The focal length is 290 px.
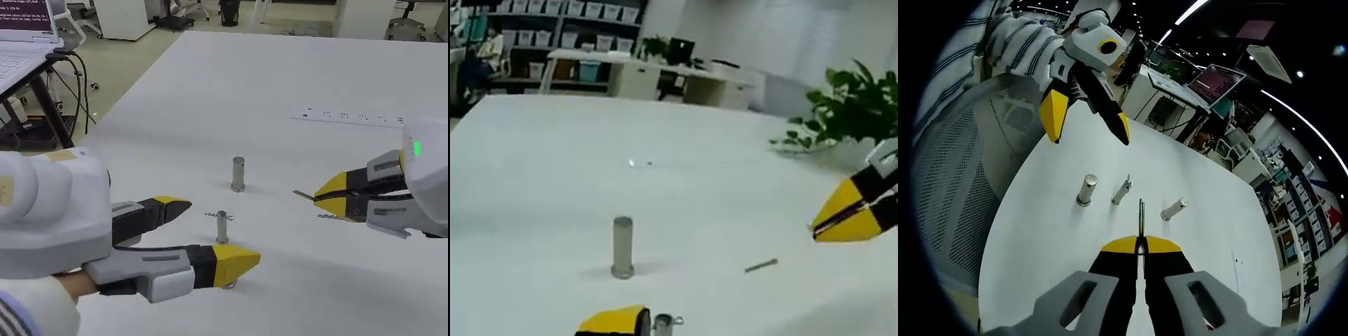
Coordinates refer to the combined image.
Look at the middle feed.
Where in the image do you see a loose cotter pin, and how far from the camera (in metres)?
(763, 265), 0.336 metres

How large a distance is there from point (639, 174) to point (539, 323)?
0.34m

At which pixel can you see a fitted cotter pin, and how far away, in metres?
(678, 323), 0.186 metres

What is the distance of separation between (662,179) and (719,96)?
2976 mm

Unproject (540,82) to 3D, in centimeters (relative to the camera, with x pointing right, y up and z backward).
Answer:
(-242.9, 145.0, -456.4)

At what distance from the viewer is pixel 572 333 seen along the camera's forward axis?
216 mm

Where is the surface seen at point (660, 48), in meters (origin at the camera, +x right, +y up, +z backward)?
(-0.231, 1.417, -3.308)

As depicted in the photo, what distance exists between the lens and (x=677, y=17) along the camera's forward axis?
511.8 cm

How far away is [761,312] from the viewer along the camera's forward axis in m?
0.27

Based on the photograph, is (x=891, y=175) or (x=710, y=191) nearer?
(x=891, y=175)

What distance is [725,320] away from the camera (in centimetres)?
25.3

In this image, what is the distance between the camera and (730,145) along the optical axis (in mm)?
785

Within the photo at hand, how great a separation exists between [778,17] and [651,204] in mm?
4080

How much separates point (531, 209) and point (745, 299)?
0.30 meters

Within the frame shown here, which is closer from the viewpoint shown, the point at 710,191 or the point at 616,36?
the point at 710,191

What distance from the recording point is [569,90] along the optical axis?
4.72m

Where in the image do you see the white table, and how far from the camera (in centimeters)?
(520, 165), 47.1 centimeters

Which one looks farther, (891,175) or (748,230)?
(748,230)

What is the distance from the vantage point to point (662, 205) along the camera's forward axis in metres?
0.44

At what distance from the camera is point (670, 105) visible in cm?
111.3
